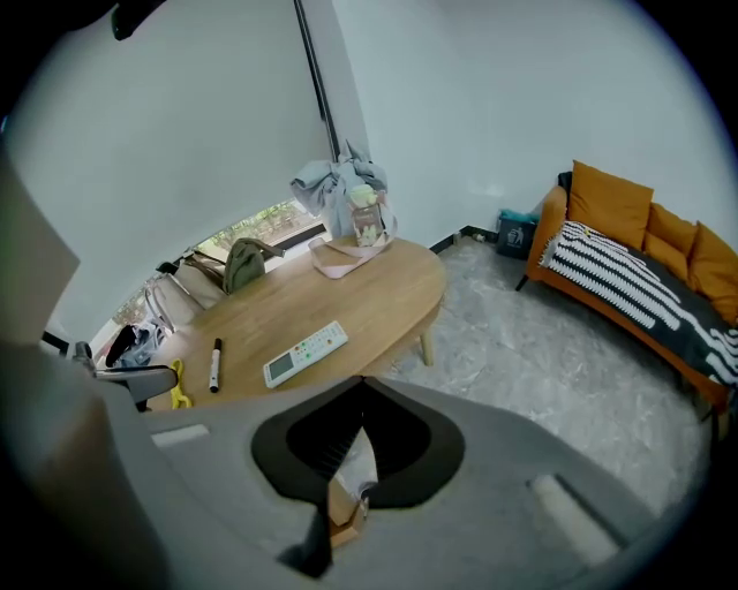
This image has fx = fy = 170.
<question>What's the depth of point 268,224 in this frame?
[1] 228 centimeters
[2] 142 centimeters
[3] 89 centimeters</question>
<answer>3</answer>
<question>Does point 450,227 lie farther from the camera than point 414,236?
[1] Yes
[2] No</question>
<answer>1</answer>
<question>Point 224,274 closer than point 330,284?
[1] Yes
[2] No</question>
<answer>2</answer>
